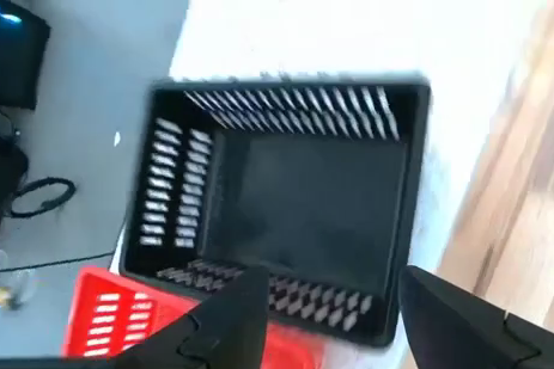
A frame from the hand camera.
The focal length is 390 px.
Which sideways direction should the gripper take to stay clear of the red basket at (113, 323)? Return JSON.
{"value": "right"}

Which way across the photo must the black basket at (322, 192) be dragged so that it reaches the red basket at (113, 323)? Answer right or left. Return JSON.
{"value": "left"}

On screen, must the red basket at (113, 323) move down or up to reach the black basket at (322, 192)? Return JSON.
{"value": "up"}

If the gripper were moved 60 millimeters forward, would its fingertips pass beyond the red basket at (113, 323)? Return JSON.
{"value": false}

